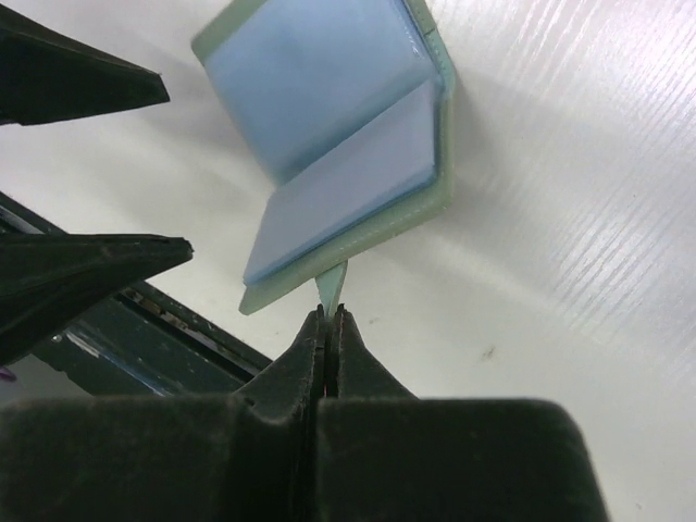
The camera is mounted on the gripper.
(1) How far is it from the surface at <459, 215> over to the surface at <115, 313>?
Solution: 27.3 centimeters
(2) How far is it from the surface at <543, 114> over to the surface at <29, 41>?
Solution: 18.3 centimeters
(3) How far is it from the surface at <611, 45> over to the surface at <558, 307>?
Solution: 10.7 centimeters
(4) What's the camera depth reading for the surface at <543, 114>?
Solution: 16.6 centimeters
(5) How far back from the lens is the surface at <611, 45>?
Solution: 15.0 centimeters
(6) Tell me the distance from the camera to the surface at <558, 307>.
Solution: 19.3 centimeters
